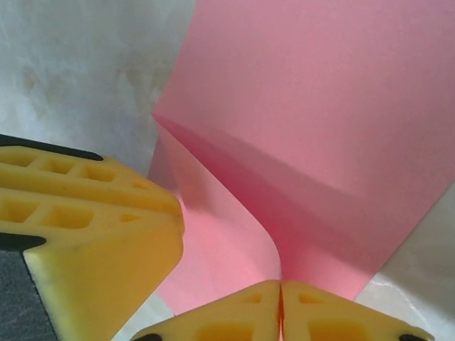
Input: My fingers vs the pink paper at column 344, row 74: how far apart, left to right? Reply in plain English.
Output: The sideways correction needed to align the end effector with the pink paper at column 344, row 74 is 1.6cm right.
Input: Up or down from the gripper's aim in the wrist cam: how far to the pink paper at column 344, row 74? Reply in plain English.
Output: The end-effector-frame vertical offset from the gripper line to the pink paper at column 344, row 74 comes out to 5.3cm up.
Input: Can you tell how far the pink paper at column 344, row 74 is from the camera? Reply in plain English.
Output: From the viewpoint of this photo, the pink paper at column 344, row 74 is 9.2cm away.
